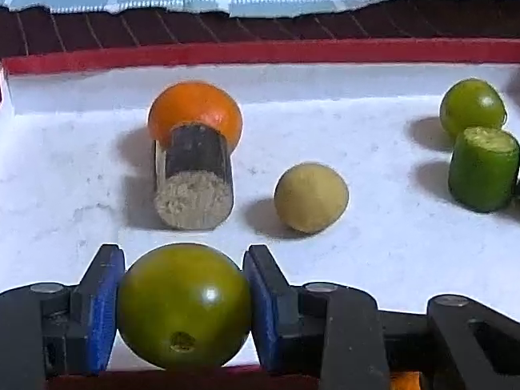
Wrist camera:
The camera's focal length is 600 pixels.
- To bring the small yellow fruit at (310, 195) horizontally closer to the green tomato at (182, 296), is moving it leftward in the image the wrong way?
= no
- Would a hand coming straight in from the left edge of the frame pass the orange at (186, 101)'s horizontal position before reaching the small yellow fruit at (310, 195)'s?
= yes
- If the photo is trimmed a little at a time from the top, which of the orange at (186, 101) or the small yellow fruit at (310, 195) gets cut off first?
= the orange
